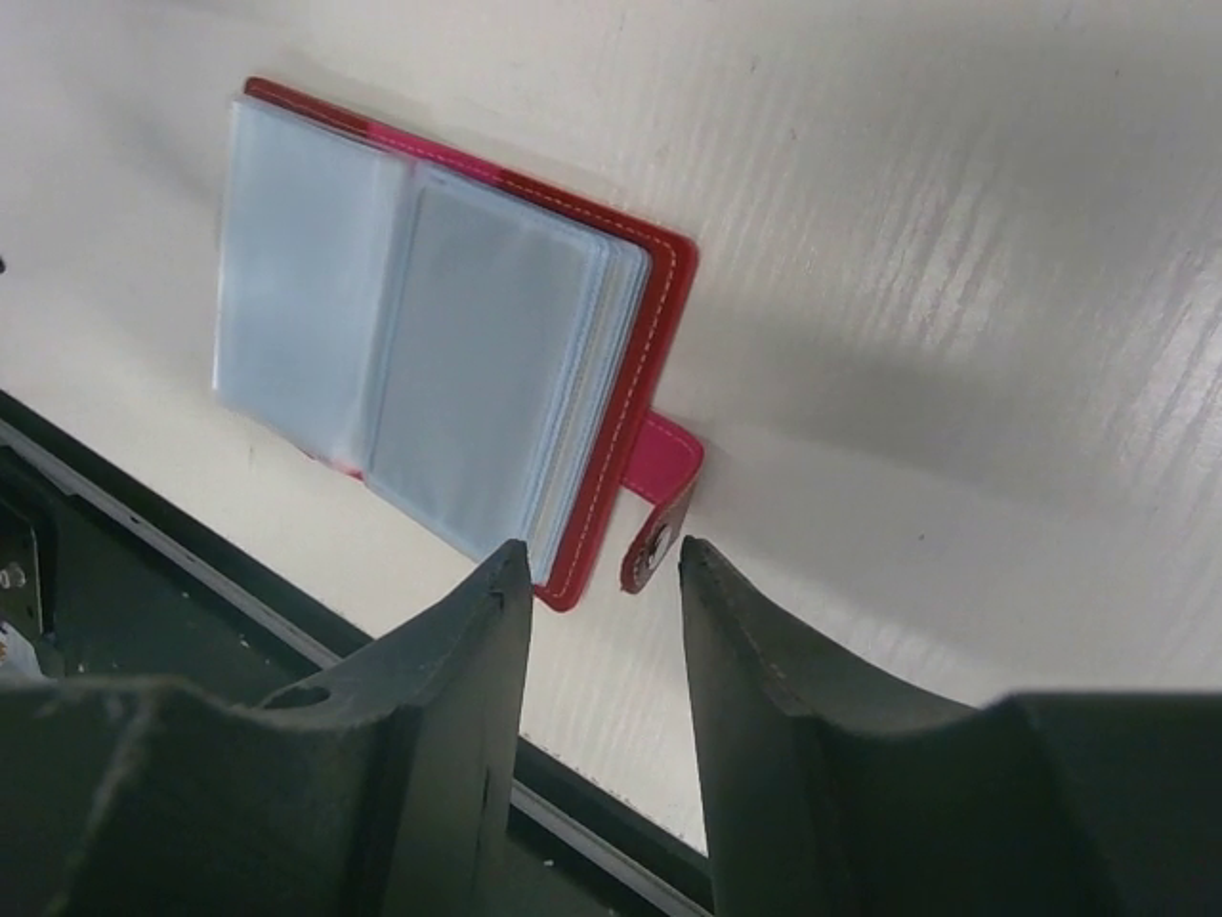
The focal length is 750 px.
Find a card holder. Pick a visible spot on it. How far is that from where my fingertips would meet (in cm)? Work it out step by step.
Where the fingertips would meet: at (606, 556), depth ≈ 14.9 cm
Card holder: at (451, 325), depth ≈ 19.6 cm
Ahead = object depth - fingertip depth = 19.6 - 14.9 = 4.7 cm
Right of the fingertips ≈ -4.1 cm
Down from the fingertips ≈ -5.5 cm
Straight-line distance = sqrt(ahead^2 + right^2 + down^2) = sqrt(4.7^2 + (-4.1)^2 + (-5.5)^2) = 8.3 cm
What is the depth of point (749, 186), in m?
0.16
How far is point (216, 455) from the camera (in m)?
0.28
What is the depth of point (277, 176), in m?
0.21
